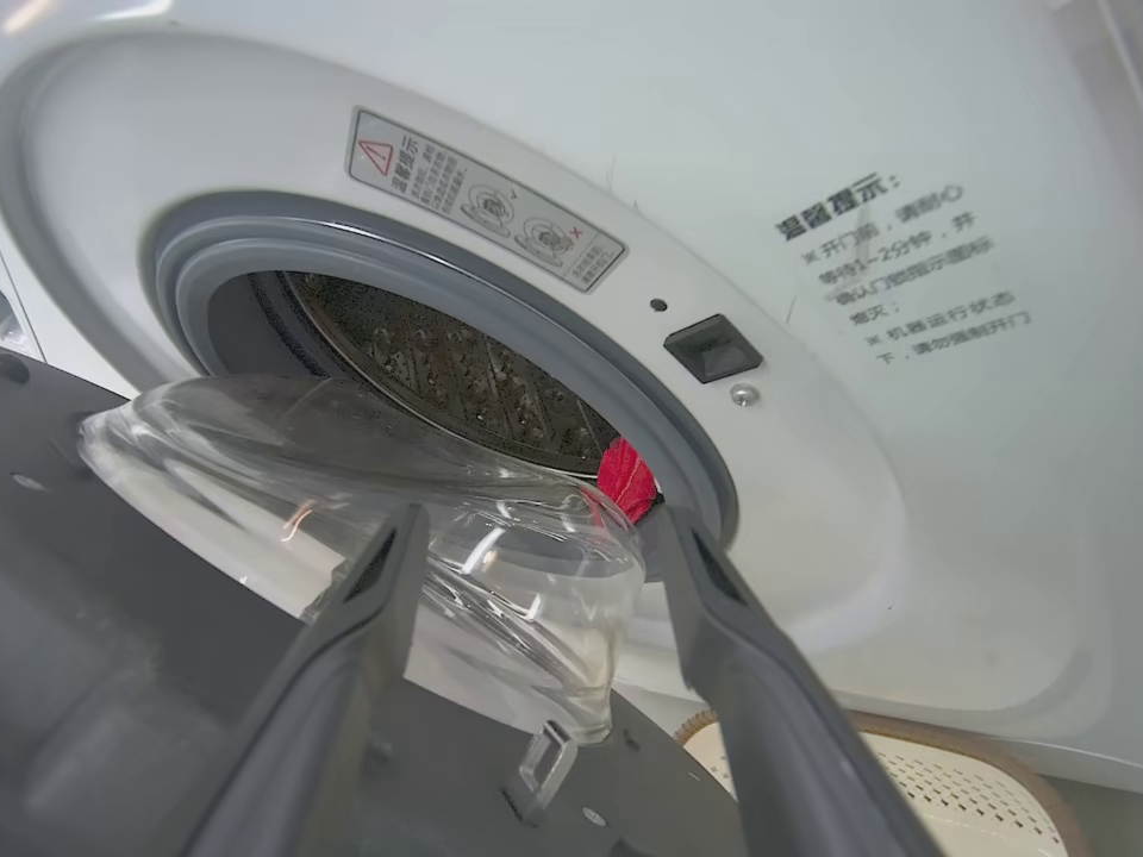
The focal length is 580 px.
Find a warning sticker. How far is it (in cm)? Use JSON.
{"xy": [405, 164], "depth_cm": 16.3}
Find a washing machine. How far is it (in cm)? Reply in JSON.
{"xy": [817, 242], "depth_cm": 11.3}
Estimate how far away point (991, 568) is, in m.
0.183
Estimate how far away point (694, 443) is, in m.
0.227
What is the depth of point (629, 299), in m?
0.175
